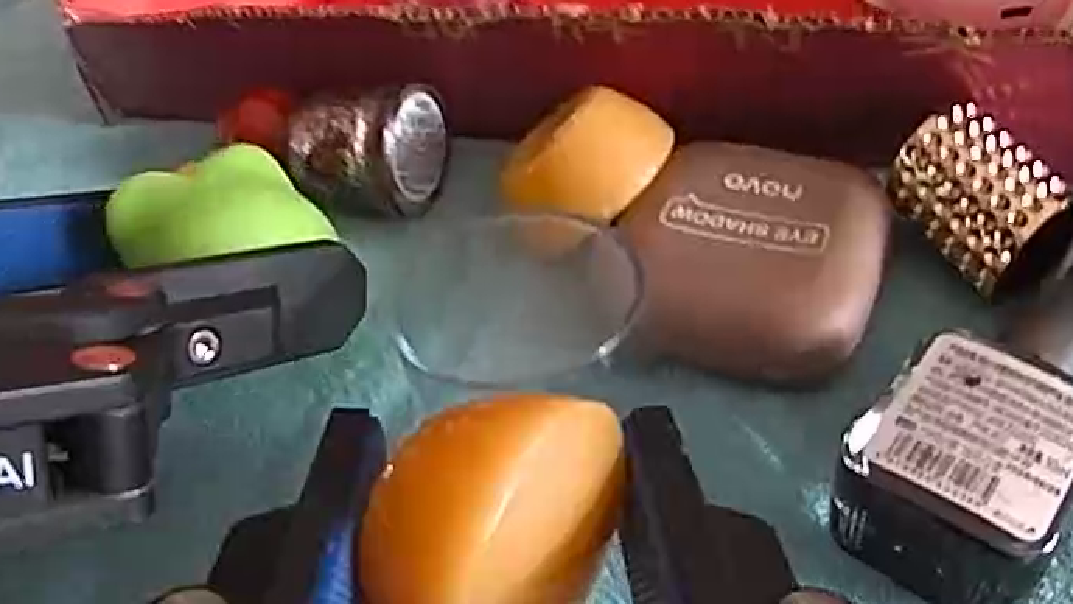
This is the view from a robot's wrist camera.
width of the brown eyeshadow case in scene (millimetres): 45
